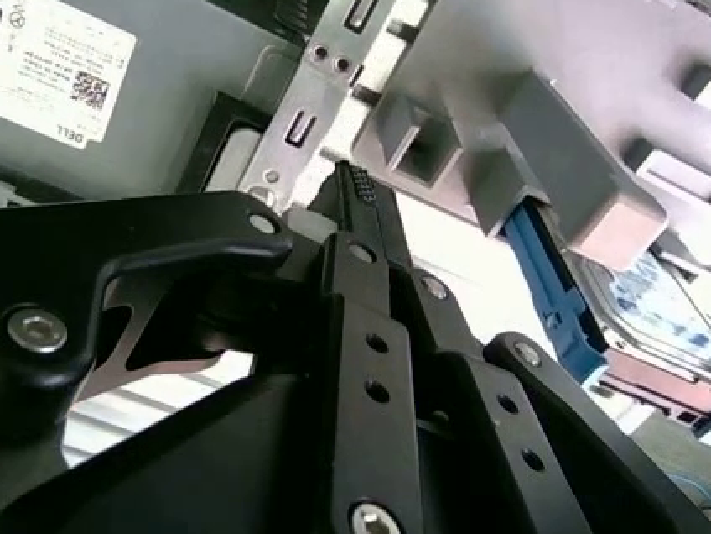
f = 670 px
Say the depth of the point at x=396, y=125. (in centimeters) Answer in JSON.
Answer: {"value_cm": 34.8}
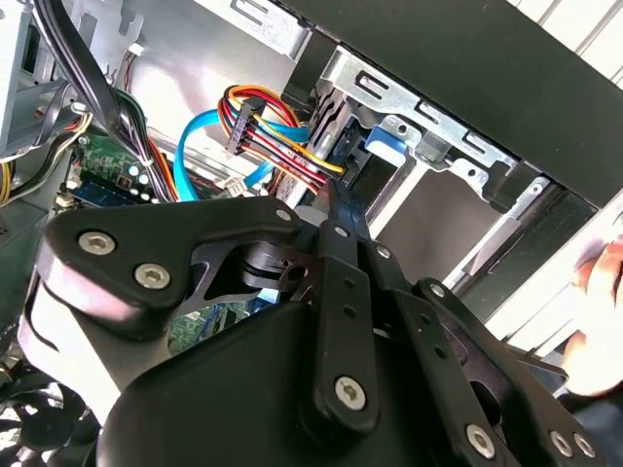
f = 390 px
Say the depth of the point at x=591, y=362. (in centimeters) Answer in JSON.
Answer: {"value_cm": 43.5}
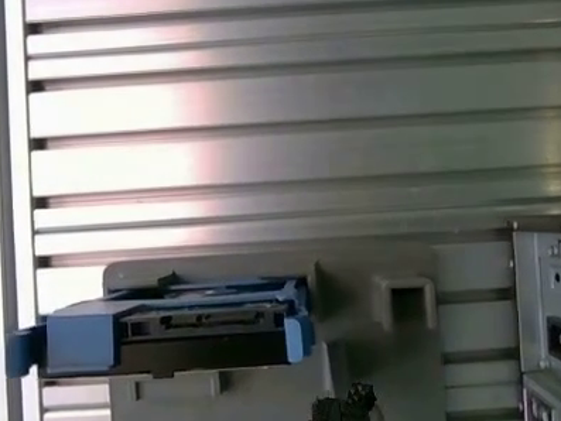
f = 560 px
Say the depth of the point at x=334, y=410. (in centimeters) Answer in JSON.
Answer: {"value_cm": 15.4}
